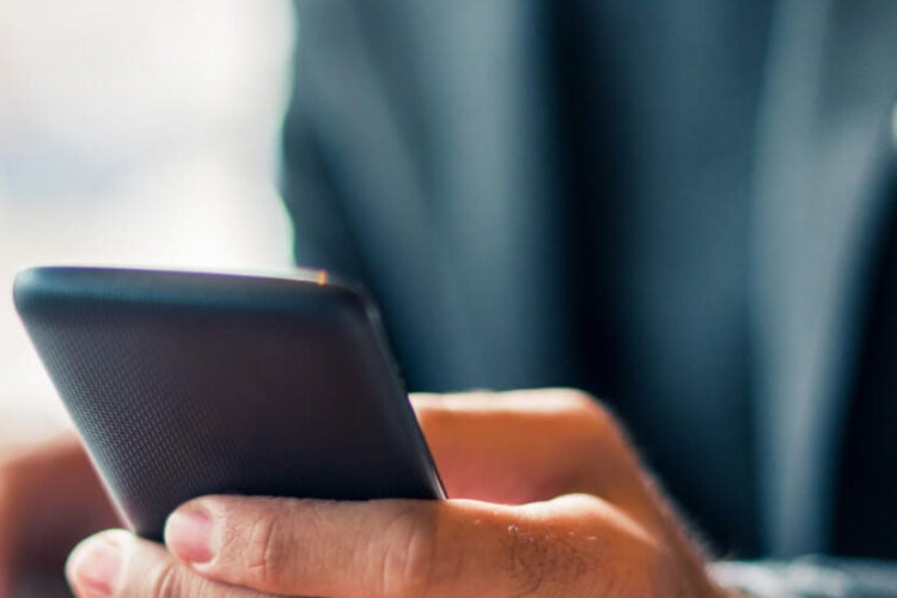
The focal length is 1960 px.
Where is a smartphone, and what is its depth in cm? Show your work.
Position in the image: (226, 384)
Endpoints: (31, 336), (421, 435)
Size in the image = √((421 - 31)² + (435 - 336)²) = 402 px
Actual size ≈ 6.8 cm
Distance = focal length × actual size / size in the image = 1960 × 6.8 / 402 = 33.2 cm
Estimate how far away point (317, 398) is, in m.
0.33
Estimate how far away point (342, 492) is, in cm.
34.2
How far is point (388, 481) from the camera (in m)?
0.34
